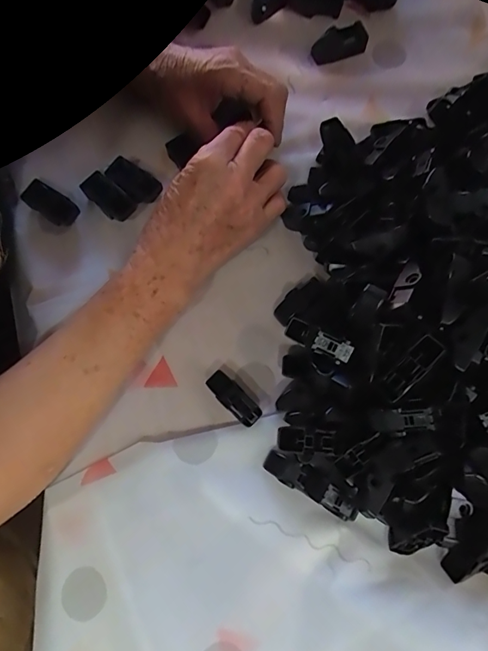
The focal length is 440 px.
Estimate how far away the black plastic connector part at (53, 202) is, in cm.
37.2
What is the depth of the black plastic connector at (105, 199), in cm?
37.2
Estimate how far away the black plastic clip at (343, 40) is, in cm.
42.0
